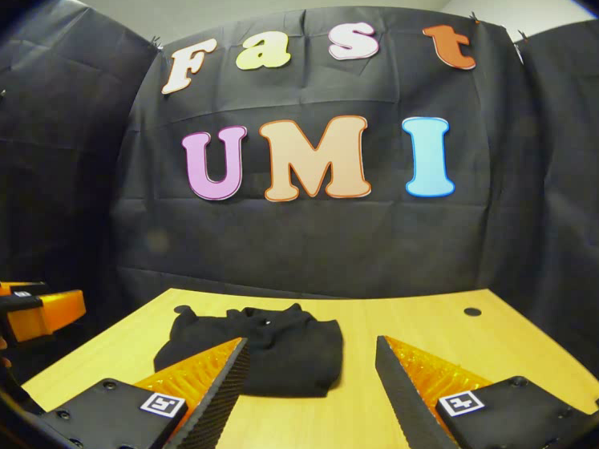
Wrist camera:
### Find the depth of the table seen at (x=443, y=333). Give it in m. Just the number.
0.494

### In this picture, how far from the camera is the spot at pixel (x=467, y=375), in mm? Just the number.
78

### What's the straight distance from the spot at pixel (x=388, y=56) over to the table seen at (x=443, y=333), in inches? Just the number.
39.7

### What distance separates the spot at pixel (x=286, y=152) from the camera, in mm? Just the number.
820

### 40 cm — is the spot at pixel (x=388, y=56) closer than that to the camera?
No.

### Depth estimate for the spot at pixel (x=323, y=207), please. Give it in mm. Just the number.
802

